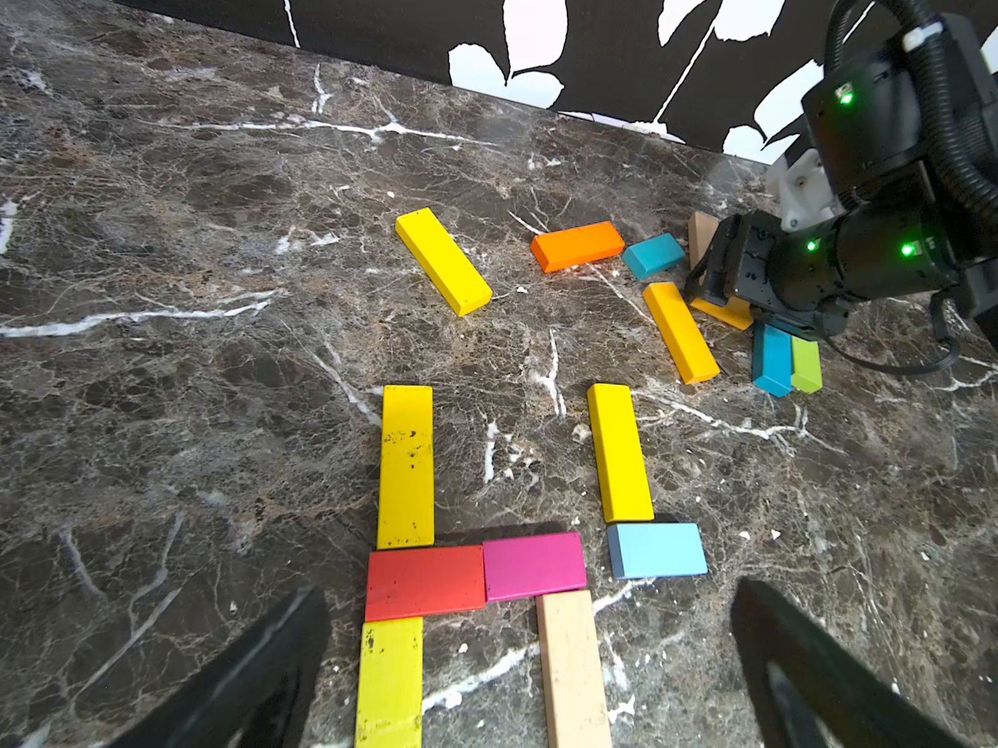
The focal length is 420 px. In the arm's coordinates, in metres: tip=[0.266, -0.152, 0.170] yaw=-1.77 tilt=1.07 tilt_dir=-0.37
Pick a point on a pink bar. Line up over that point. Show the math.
Pink bar: at (532, 567)
Going straight down, the gripper lands at: (433, 628)
Offset right in the picture ≈ 0.051 m
Offset up in the picture ≈ 0.028 m
Picture right, in the arm's axes = (cos(yaw), sin(yaw)) = (cos(-1.77), sin(-1.77)) = (-0.198, -0.980)
Picture up, in the arm's axes = (-sin(yaw), cos(yaw)) = (0.980, -0.198)
Move = offset right · picture right + offset up · picture up = 0.051 · (-0.198, -0.980) + 0.028 · (0.980, -0.198) = (0.017, -0.056) m
Target = tip + move = (0.266, -0.152) + (0.017, -0.056) = (0.283, -0.208) m
Length of the move = √(0.017² + (-0.056)²) = 0.059 m
Lined up already (within 0.02 m)? 0.059 ≥ 0.02, so no
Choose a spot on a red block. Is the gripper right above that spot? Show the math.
Red block: at (420, 580)
Going straight down, the gripper lands at: (433, 628)
Offset right in the picture ≈ -0.011 m
Offset up in the picture ≈ 0.019 m
Picture right, in the arm's axes = (cos(yaw), sin(yaw)) = (cos(-1.77), sin(-1.77)) = (-0.198, -0.980)
Picture up, in the arm's axes = (-sin(yaw), cos(yaw)) = (0.980, -0.198)
Move = offset right · picture right + offset up · picture up = -0.011 · (-0.198, -0.980) + 0.019 · (0.980, -0.198) = (0.021, 0.007) m
Target = tip + move = (0.266, -0.152) + (0.021, 0.007) = (0.287, -0.145) m
Length of the move = √(0.021² + 0.007²) = 0.022 m
Lined up (within 0.02 m)? 0.022 ≥ 0.02, so no
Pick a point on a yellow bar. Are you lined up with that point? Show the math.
Yellow bar: at (424, 235)
Going straight down, the gripper lands at: (433, 628)
Offset right in the picture ≈ -0.038 m
Offset up in the picture ≈ 0.245 m
Picture right, in the arm's axes = (cos(yaw), sin(yaw)) = (cos(-1.77), sin(-1.77)) = (-0.198, -0.980)
Picture up, in the arm's axes = (-sin(yaw), cos(yaw)) = (0.980, -0.198)
Move = offset right · picture right + offset up · picture up = -0.038 · (-0.198, -0.980) + 0.245 · (0.980, -0.198) = (0.248, -0.011) m
Target = tip + move = (0.266, -0.152) + (0.248, -0.011) = (0.514, -0.163) m
Length of the move = √(0.248² + (-0.011)²) = 0.248 m
Lined up (within 0.02 m)? 0.248 ≥ 0.02, so no
